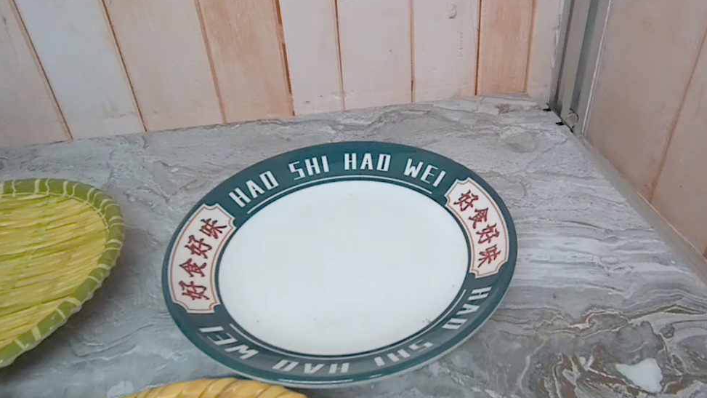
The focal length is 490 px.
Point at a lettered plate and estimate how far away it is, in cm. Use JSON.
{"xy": [342, 260], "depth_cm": 31.9}
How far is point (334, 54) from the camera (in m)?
0.457
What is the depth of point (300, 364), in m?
0.240
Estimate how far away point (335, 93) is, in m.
0.475
